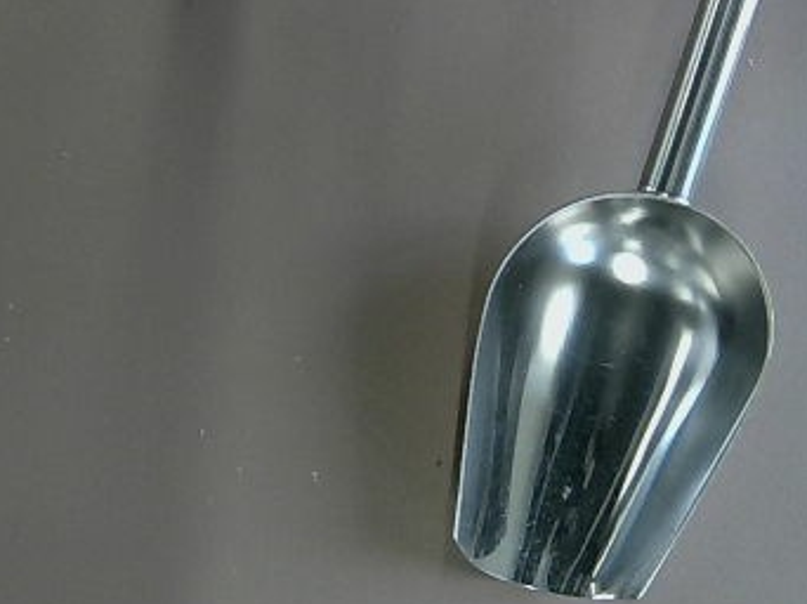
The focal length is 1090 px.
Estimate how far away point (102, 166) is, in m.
0.40
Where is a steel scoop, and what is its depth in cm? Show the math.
Pixel: (621, 348)
Edges: (555, 215), (770, 322)
Size in pixels = √((770 - 555)² + (322 - 215)²) = 240 px
Actual size ≈ 8.0 cm
Depth = focal length · actual size / size in pixels = 1090 · 8.0 / 240 = 36.3 cm
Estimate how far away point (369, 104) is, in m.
0.41
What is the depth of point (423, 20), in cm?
40.9
